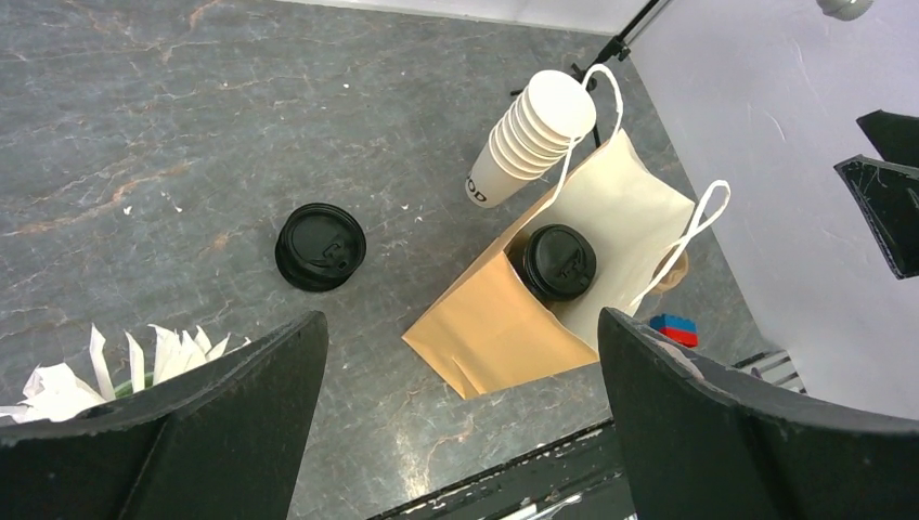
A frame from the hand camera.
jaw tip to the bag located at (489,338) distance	29.3 cm
